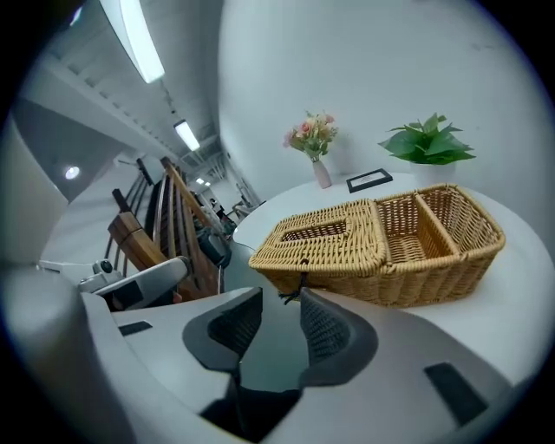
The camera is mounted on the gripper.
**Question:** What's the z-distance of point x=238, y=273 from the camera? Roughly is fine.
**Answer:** Close to 188 cm.

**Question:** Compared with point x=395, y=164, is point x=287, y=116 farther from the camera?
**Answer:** yes

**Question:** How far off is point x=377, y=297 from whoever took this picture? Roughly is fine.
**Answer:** About 12 cm.

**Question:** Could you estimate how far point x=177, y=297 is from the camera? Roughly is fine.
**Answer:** Maybe 12 cm.

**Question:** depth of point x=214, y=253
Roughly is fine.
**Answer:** Around 215 cm.

